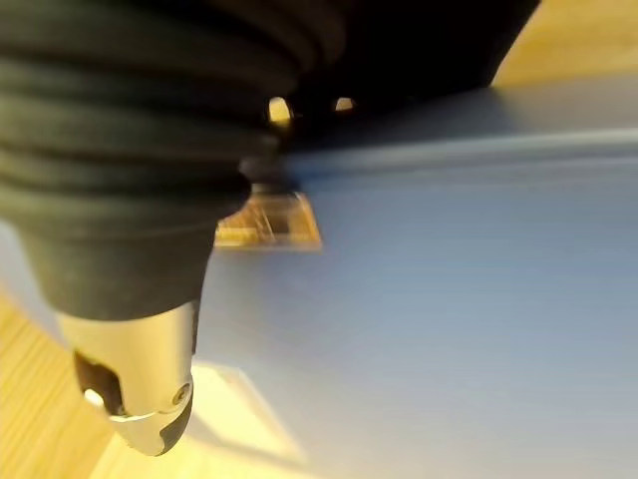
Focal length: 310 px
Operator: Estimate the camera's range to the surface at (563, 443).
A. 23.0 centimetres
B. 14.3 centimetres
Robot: B. 14.3 centimetres
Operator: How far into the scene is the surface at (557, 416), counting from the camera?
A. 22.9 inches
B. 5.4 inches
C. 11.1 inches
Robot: B. 5.4 inches
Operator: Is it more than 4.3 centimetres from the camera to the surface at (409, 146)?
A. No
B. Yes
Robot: B. Yes
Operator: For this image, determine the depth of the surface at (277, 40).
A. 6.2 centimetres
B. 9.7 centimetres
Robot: A. 6.2 centimetres
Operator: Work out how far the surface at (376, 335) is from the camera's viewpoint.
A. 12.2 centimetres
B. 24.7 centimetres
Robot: A. 12.2 centimetres
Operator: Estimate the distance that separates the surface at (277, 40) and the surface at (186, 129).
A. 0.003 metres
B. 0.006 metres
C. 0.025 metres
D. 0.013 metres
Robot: C. 0.025 metres
